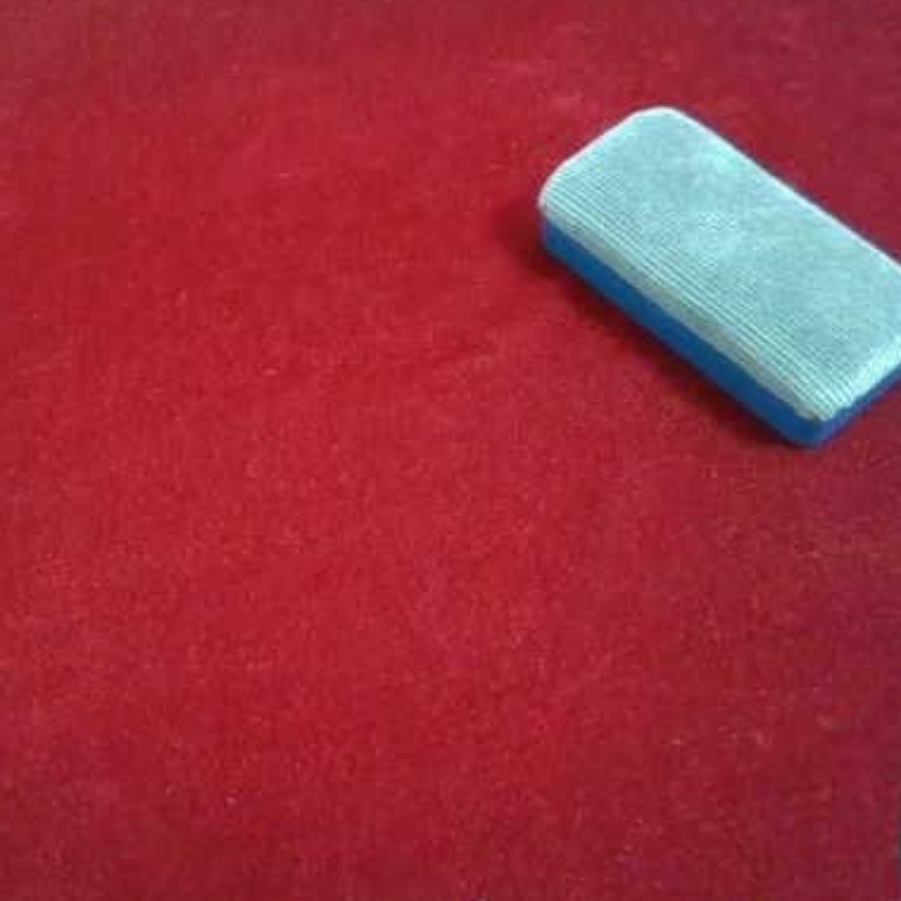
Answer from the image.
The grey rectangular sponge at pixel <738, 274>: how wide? About 56 mm.
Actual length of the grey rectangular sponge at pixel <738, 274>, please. Estimated 113 mm.
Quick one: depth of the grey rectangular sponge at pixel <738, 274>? 407 mm.
